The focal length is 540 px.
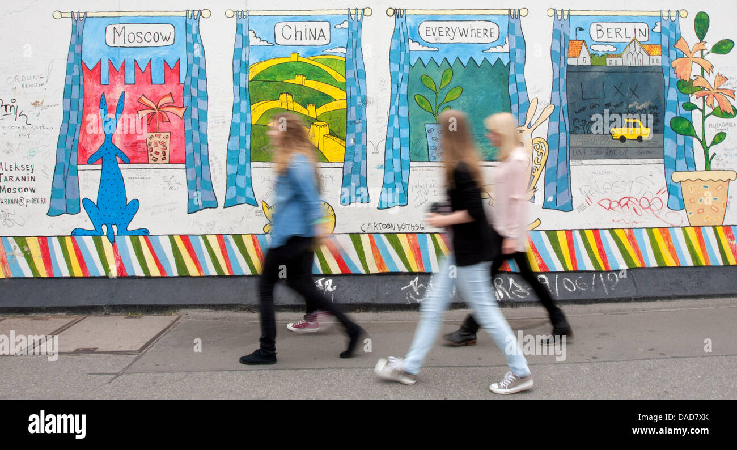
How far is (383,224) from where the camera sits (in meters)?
6.02

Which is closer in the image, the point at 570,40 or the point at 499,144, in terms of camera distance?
the point at 499,144

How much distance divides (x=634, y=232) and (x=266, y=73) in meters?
4.50

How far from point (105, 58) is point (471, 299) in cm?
497

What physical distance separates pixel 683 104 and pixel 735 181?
41.2 inches

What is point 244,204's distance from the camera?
19.7 feet

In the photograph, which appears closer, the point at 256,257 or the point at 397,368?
the point at 397,368

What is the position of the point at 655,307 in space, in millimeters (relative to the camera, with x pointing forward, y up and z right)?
(5637, -861, 2999)

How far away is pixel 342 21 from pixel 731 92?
448 cm

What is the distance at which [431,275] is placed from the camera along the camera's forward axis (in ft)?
19.5

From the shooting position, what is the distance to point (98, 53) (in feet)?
19.7

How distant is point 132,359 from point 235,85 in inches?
124

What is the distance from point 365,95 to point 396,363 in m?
3.34

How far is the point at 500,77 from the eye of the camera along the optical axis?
19.8 feet

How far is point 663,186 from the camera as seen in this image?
6.10m

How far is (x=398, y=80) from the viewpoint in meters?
6.00

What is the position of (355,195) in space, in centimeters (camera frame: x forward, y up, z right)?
(601, 33, -14)

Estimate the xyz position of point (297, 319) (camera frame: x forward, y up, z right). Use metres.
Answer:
(5.51, -0.96, -0.72)

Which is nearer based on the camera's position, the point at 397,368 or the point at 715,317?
the point at 397,368

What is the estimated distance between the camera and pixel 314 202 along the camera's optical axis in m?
3.96
